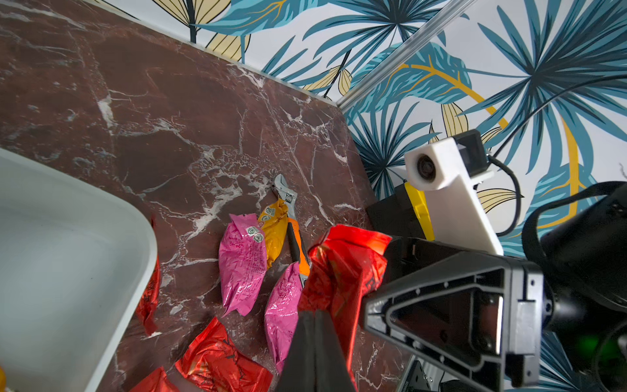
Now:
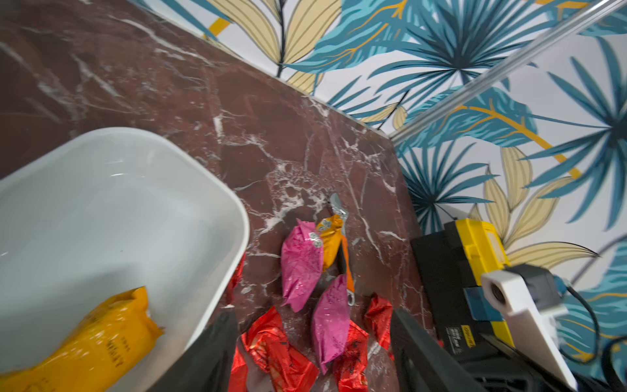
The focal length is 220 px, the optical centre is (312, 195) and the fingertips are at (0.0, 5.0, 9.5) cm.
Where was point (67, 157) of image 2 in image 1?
out of view
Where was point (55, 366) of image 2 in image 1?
out of view
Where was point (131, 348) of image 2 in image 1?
out of view
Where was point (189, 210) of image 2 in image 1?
[76, 228]
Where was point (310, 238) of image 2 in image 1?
[248, 234]
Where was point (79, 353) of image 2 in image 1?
out of view
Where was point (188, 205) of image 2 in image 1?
[73, 222]
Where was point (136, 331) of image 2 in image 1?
out of view
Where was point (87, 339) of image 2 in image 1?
out of view
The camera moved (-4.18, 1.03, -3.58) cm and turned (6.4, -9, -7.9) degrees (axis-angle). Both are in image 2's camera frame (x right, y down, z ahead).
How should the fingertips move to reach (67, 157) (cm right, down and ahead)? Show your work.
In image 1: out of view, so can't triangulate
Estimated depth ~ 17.2 cm
Right of the camera ~ -19.3 cm
Down from the camera ~ -2.8 cm
From the fingertips = (right, down, depth) - fingertips = (-19.3, -2.8, 17.2) - (0.0, 5.0, 9.5) = (-19.3, -7.8, 7.7) cm
Would closing now pinch that exact spot? no
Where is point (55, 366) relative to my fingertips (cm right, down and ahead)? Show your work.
In image 1: out of view, so can't triangulate
Estimated depth ~ 14.4 cm
Right of the camera ~ -16.9 cm
Down from the camera ~ 10.5 cm
From the fingertips = (right, down, depth) - fingertips = (-16.9, 10.5, 14.4) - (0.0, 5.0, 9.5) = (-16.9, 5.5, 4.9) cm
Would closing now pinch that exact spot? no
